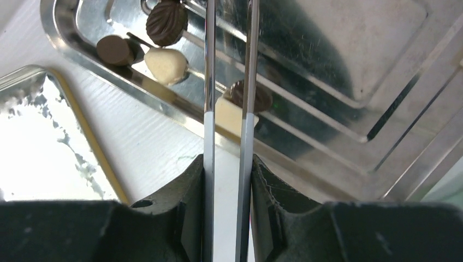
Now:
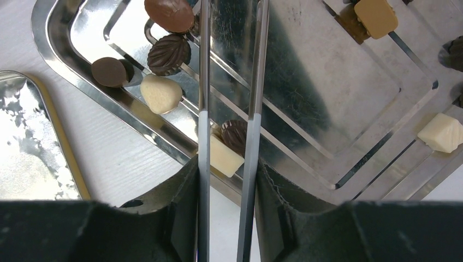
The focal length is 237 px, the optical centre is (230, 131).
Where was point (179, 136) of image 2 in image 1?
[190, 107]
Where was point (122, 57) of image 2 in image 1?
[126, 36]
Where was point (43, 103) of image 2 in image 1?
[63, 93]
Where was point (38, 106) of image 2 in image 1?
[59, 96]
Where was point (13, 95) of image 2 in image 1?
[38, 90]
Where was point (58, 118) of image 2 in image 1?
[77, 104]
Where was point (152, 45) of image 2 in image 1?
[148, 15]
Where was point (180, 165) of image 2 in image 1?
[195, 136]
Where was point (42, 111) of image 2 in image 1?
[63, 100]
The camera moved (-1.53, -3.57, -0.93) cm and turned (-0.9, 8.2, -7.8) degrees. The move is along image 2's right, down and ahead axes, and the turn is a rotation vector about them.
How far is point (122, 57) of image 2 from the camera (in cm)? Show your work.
In image 1: (126, 36)
Lens distortion: small
With the camera's turn undone = (126, 36) rotated by (0.9, -8.2, 7.8) degrees = (98, 8)
Shift in y = 8 − 57 = -49 px
Pixels from centre = 8 − 131 = -123 px
Depth = (focal length × move down − pixels from centre × move ahead) / shift = (237 × (-3.57) − (-123) × (-0.93)) / (-49) = (-846.09 − 114.39) / (-49) = -960.48 / (-49) = 19.6 cm
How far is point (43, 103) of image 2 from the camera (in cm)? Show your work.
In image 1: (63, 93)
Lens distortion: small
With the camera's turn undone = (63, 93) rotated by (0.9, -8.2, 7.8) degrees = (14, 57)
Shift in y = 57 − 103 = -46 px
Pixels from centre = 57 − 131 = -74 px
Depth = (focal length × move down − pixels from centre × move ahead) / shift = (237 × (-3.57) − (-74) × (-0.93)) / (-46) = (-846.09 − 68.82) / (-46) = -914.91 / (-46) = 19.9 cm
